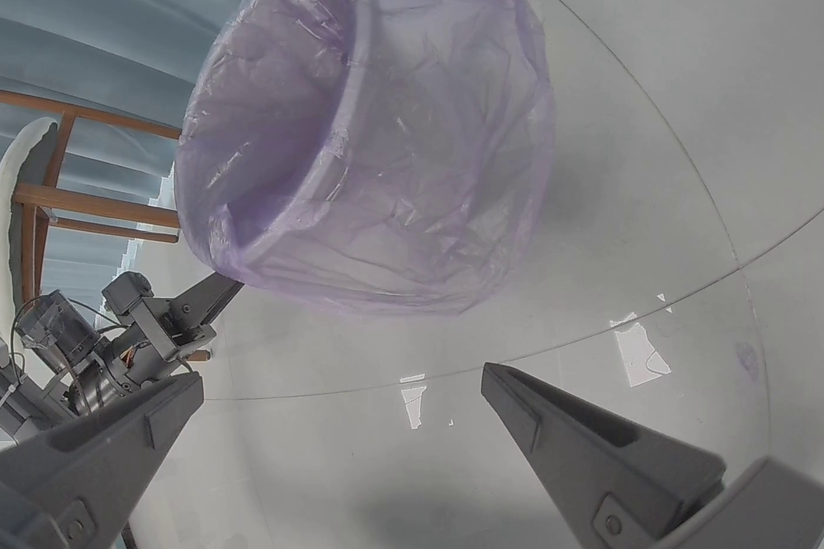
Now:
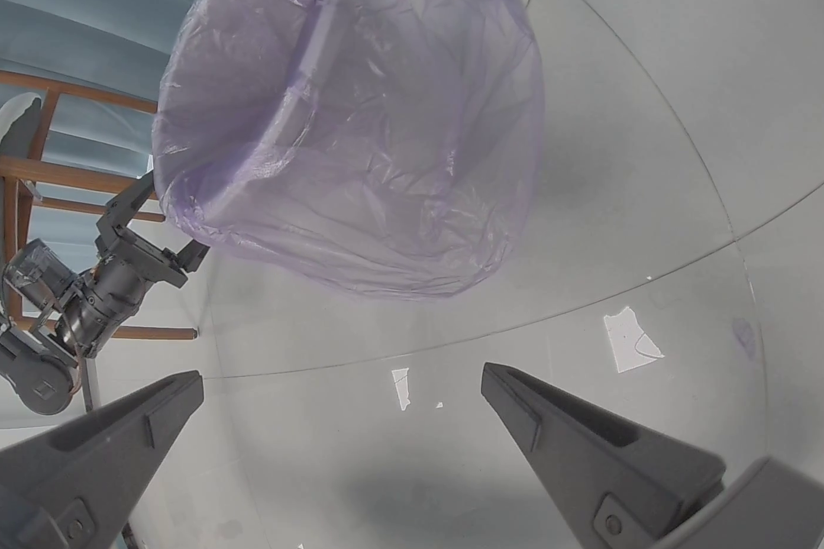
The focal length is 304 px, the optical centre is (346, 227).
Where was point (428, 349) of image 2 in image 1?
[441, 373]
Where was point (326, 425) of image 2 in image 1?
[339, 447]
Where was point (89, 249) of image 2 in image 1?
[100, 266]
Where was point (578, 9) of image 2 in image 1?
[584, 38]
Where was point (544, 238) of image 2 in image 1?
[553, 266]
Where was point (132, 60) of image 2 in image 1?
[148, 83]
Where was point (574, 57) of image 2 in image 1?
[581, 86]
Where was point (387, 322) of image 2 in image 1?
[400, 347]
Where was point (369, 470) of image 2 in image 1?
[381, 491]
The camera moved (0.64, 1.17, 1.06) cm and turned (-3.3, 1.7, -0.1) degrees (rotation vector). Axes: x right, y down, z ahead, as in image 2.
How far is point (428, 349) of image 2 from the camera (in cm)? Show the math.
Same point in image 1: (441, 373)
Lens distortion: too large to triangulate
Depth: about 30.6 cm
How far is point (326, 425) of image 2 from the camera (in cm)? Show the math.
Same point in image 1: (339, 447)
Lens distortion: too large to triangulate
Depth: about 38.5 cm
